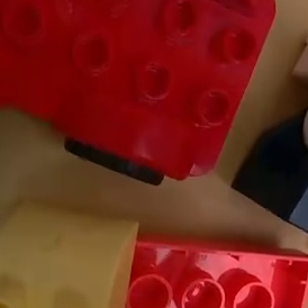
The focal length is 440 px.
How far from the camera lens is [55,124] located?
105mm

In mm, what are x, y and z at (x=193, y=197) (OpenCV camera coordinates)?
(12, 13, 136)

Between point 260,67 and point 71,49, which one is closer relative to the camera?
point 71,49

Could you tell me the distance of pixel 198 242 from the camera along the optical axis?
0.133 m

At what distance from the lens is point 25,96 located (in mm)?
100

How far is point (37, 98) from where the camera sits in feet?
0.331

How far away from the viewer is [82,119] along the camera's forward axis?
103mm

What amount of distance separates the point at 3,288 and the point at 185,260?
2.09 inches

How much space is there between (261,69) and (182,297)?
0.238ft

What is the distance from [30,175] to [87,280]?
0.122ft

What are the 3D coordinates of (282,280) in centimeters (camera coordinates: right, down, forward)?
(3.9, 3.9, 13.7)

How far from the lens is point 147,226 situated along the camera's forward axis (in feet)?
0.437

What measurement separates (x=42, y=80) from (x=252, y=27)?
0.054 meters

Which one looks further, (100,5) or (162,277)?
(162,277)

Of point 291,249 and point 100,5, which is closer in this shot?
point 100,5

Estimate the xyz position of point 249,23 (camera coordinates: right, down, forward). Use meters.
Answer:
(0.023, -0.033, 0.114)

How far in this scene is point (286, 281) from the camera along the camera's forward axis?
13.7 cm

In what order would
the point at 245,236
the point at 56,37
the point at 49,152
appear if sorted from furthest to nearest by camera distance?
the point at 245,236
the point at 49,152
the point at 56,37

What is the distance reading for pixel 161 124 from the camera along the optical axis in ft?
0.352

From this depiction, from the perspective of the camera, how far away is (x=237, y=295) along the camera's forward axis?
0.425 feet

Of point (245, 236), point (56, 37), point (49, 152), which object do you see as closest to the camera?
point (56, 37)
